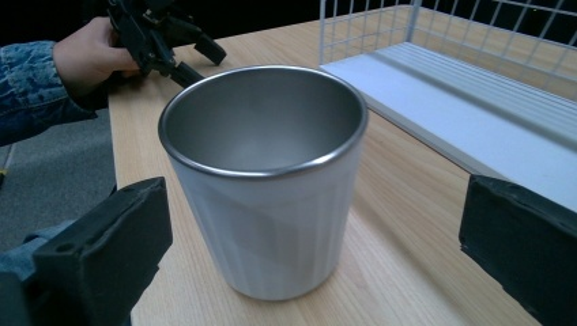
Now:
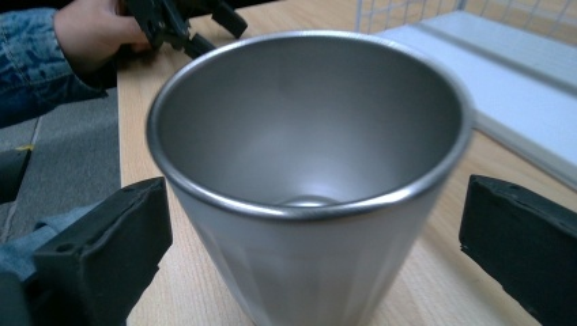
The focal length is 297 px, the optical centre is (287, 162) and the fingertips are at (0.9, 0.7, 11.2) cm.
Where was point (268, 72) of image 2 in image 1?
[242, 93]
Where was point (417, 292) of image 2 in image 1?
[362, 263]
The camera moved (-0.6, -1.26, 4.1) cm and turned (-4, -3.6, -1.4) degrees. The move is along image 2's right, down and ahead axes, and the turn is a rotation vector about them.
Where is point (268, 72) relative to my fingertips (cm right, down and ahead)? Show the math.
In image 1: (242, 93)
Lens distortion: small
Corrected for the turn = (242, 93) rotated by (4, 3.6, 1.4) degrees = (262, 70)
Parallax in x = 262 − 268 = -6 px, too small to triangulate
Estimated depth ≈ 12.1 cm
Right of the camera = (x − centre x) × depth ÷ focal length = (268 − 287) × 12.1 ÷ 297 = -0.8 cm
Down from the camera = (y − centre y) × depth ÷ focal length = (72 − 162) × 12.1 ÷ 297 = -3.7 cm
Offset = (right, down, depth) − fingertips = (-0.8, -3.7, 12.1) − (0.9, 0.7, 11.2) = (-1.7, -4.4, 0.9) cm
Between the fingers? no
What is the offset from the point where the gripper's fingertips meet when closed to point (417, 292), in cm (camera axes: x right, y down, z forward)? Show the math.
In image 1: (362, 263)
Lens distortion: small
Corrected for the turn = (362, 263) rotated by (4, 3.6, 1.4) degrees = (378, 244)
Parallax in y = 244 − 292 = -48 px
Pixels from centre = 244 − 162 = 82 px
Depth = (focal length × move down − pixels from centre × move ahead) ÷ parallax = (297 × (-1.26) − 82 × 4.1) ÷ (-48) = (-374.22 − 336.2) ÷ (-48) = -710.42 ÷ (-48) = 14.8 cm
Right of the camera = (x − centre x) × depth ÷ focal length = (417 − 287) × 14.8 ÷ 297 = 6.5 cm
Down from the camera = (y − centre y) × depth ÷ focal length = (292 − 162) × 14.8 ÷ 297 = 6.5 cm
Offset = (right, down, depth) − fingertips = (6.5, 6.5, 14.8) − (0.9, 0.7, 11.2) = (5.6, 5.8, 3.6) cm
Between the fingers? no
